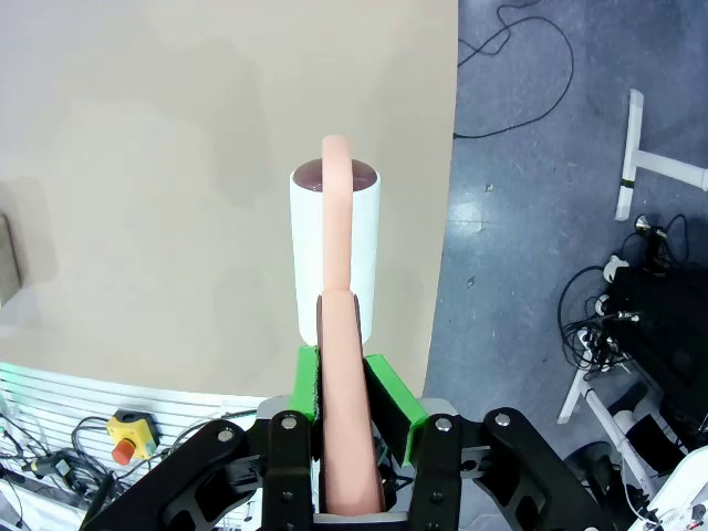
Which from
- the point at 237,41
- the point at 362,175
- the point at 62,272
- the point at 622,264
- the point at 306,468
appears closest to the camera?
the point at 306,468

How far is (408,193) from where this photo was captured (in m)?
0.367

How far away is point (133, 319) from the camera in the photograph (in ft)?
1.345

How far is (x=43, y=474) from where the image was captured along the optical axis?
676mm

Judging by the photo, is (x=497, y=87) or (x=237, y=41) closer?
(x=237, y=41)

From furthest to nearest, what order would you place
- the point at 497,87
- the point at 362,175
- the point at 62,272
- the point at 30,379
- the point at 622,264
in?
the point at 622,264 → the point at 497,87 → the point at 30,379 → the point at 62,272 → the point at 362,175

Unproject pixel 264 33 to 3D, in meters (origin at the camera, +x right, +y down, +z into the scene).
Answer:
(-0.081, -0.213, 0.309)

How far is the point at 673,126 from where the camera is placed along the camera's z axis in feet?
3.768

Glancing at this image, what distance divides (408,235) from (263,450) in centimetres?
30.5

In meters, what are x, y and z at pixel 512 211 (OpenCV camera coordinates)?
(0.531, -0.203, 1.274)

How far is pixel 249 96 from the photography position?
1.085 ft

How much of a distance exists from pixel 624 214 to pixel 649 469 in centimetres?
93.7

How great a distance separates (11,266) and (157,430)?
43.1 centimetres

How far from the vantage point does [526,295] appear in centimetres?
138.8

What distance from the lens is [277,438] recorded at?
9.6 centimetres

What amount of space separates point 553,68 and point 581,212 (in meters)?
0.520

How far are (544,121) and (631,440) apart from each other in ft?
4.025

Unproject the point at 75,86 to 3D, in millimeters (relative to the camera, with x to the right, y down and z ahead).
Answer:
(-291, -193, 313)

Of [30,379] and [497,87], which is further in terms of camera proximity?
[497,87]

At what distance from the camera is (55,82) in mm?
308

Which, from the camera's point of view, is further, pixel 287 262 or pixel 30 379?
pixel 30 379

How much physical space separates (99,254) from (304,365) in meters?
0.366

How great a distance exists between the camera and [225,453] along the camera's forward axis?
91 mm
